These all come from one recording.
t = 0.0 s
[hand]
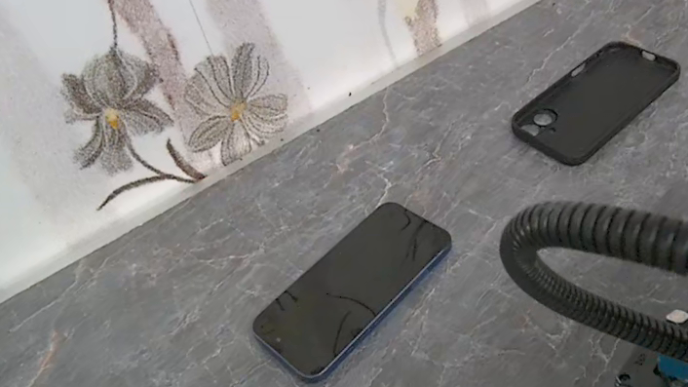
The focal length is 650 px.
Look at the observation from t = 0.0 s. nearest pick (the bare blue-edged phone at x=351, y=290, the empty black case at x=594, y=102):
The bare blue-edged phone
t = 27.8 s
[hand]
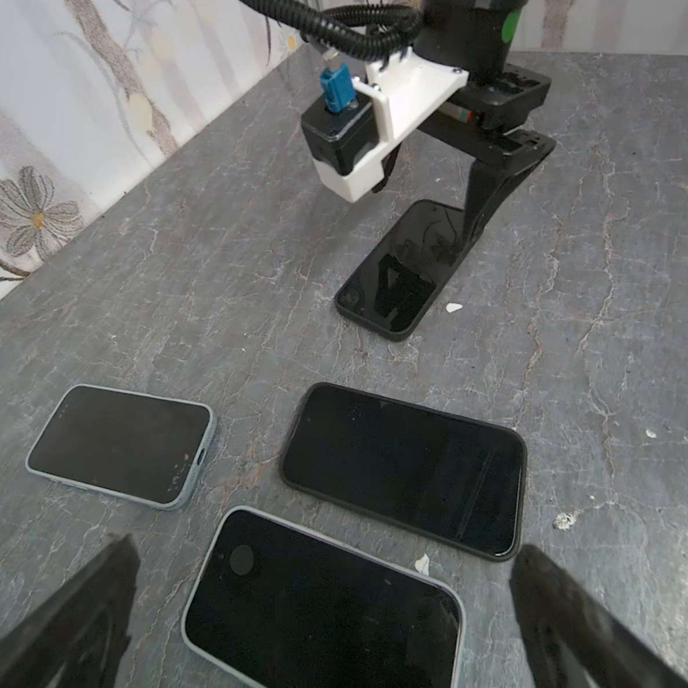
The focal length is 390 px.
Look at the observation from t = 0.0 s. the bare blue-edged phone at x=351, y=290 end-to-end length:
5.8 inches
